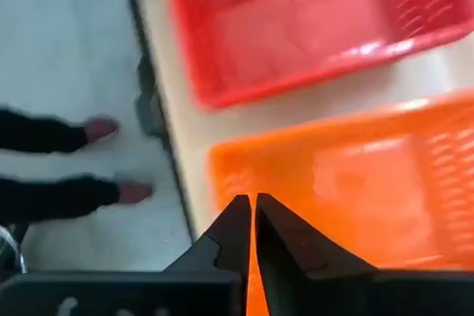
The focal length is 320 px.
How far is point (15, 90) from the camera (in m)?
1.384
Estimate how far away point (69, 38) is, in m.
1.335
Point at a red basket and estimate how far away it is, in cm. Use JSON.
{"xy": [316, 25], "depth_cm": 22.9}
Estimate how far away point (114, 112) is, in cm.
128.1
